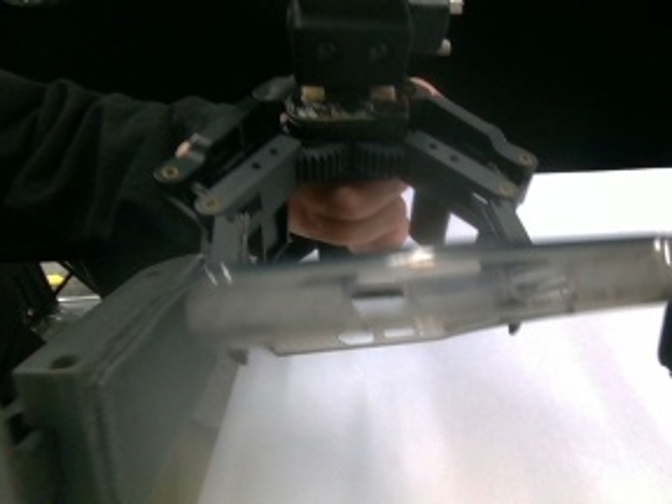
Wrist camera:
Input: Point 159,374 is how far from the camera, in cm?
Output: 7
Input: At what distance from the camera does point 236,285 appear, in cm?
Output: 7
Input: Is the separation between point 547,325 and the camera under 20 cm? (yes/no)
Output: no
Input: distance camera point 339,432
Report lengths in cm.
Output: 29
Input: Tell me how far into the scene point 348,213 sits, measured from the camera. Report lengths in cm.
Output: 21
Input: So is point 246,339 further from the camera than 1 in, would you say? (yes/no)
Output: yes
